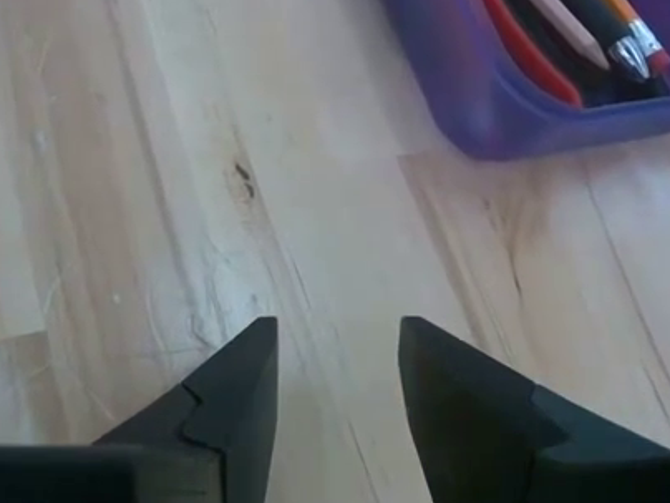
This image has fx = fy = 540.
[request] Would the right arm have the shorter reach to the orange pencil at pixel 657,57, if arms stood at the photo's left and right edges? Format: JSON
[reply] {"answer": "yes"}
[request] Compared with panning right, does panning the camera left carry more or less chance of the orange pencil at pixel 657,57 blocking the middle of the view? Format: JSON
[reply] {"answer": "less"}
